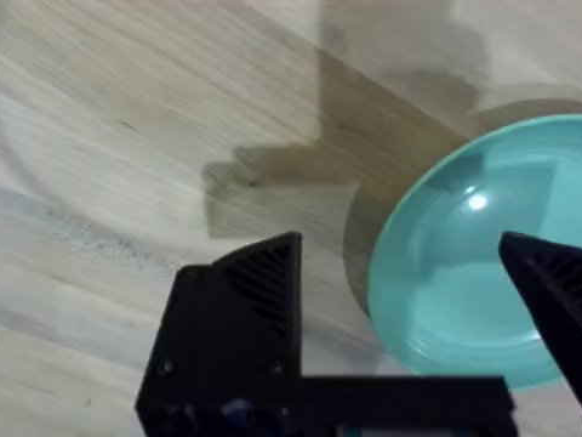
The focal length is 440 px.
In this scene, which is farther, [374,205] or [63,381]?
[63,381]

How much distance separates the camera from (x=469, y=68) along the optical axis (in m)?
0.212

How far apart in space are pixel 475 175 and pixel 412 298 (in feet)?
0.264

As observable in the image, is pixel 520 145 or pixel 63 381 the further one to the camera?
pixel 63 381

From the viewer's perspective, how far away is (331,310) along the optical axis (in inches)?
10.47

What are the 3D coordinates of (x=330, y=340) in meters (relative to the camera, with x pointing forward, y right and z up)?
(0.275, 0.025, -0.076)

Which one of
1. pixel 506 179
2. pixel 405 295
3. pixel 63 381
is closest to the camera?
pixel 506 179

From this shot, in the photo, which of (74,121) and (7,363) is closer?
(74,121)

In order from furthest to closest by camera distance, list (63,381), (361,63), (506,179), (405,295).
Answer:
(63,381)
(405,295)
(506,179)
(361,63)

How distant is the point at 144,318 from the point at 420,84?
0.661 ft

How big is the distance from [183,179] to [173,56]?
0.195ft

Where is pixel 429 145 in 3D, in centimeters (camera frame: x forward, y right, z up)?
(22.7, 7.2, 3.8)

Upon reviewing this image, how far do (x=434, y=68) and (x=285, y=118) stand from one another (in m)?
0.076

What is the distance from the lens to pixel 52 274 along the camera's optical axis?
251mm

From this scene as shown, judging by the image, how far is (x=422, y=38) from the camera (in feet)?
0.678

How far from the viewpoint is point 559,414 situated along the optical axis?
0.308 meters

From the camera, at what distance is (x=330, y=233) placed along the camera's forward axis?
0.804ft

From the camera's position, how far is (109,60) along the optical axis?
0.679 feet

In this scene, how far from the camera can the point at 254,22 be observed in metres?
0.202

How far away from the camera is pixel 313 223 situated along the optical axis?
0.243 metres

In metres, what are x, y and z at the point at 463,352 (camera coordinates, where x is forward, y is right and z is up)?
(0.280, 0.111, -0.086)

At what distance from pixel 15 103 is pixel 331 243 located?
172mm

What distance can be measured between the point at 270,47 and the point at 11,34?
0.116 meters
